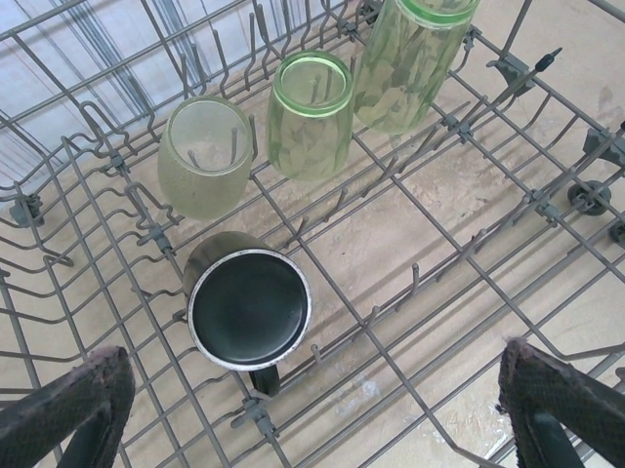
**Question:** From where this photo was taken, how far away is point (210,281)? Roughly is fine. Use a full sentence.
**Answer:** Point (210,281) is at a depth of 9 inches.

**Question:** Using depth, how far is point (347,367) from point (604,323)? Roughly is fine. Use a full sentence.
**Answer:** distance from point (347,367) to point (604,323) is roughly 9 inches

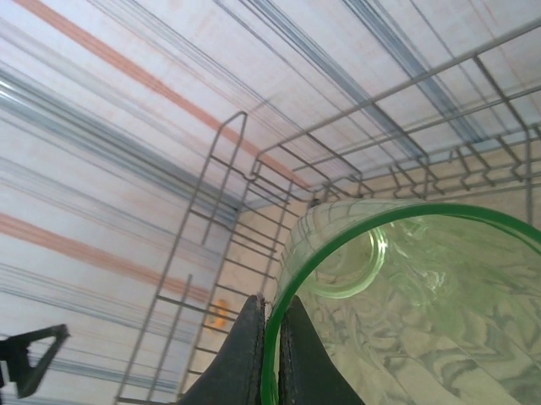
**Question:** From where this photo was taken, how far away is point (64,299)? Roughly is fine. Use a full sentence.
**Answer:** Point (64,299) is at a depth of 28 inches.

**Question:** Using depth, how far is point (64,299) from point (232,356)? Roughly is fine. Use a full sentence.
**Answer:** distance from point (64,299) to point (232,356) is roughly 31 inches

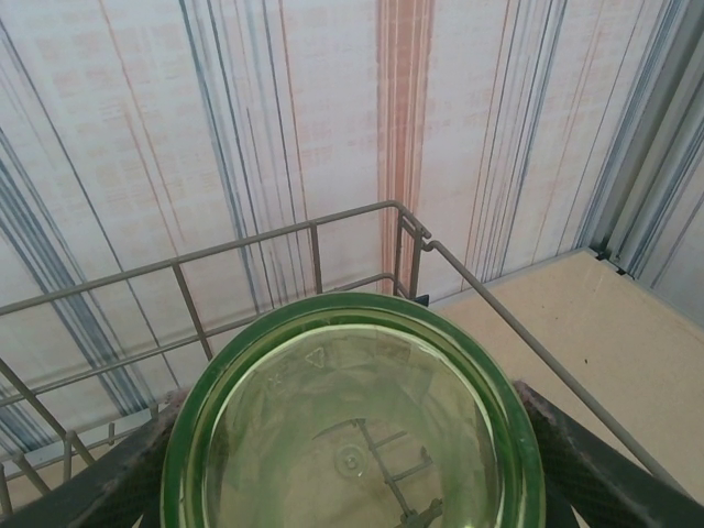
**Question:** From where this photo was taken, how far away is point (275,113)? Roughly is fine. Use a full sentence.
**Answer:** Point (275,113) is at a depth of 11 inches.

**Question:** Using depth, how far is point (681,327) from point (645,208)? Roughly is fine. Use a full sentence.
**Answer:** distance from point (681,327) to point (645,208) is roughly 6 inches

